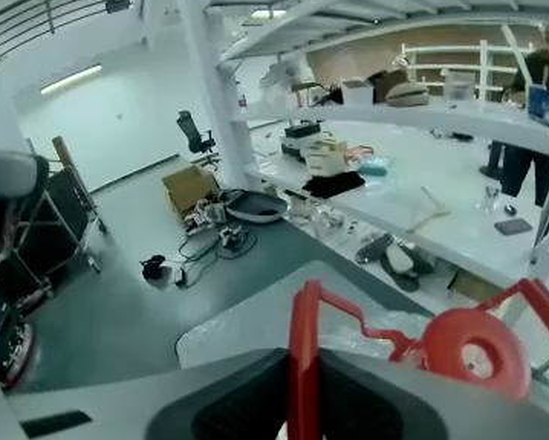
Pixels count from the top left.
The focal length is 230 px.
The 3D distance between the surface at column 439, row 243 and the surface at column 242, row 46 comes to 4.7 feet.
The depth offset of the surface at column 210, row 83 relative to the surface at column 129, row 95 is -8.8 feet.
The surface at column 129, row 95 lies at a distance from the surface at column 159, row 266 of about 15.3 feet.
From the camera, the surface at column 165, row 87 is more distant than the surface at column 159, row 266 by 10.1 feet.
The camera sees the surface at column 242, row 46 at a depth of 3.9 feet.
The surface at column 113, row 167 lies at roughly 15.3 feet from the camera.
